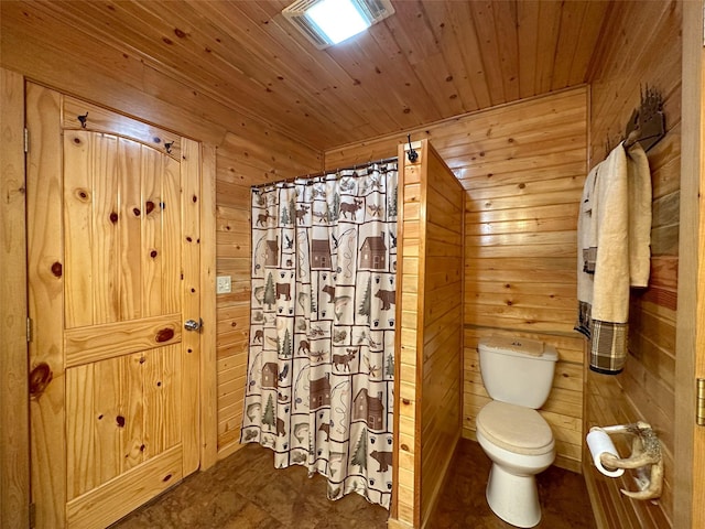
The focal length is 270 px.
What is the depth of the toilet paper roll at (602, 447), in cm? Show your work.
Edges: (594, 427), (612, 478)
True size ≈ 14.1 cm
Apparent size = √((612 - 594)² + (478 - 427)²) = 54 px
Distance from the camera = focal length · true size / apparent size = 270 · 14.1 / 54 = 70.5 cm
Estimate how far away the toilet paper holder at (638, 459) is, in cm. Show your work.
Edges: (640, 421), (640, 500)
True size ≈ 19.9 cm
Apparent size = 500 - 421 = 79 px
Distance from the camera = focal length · true size / apparent size = 270 · 19.9 / 79 = 68.0 cm
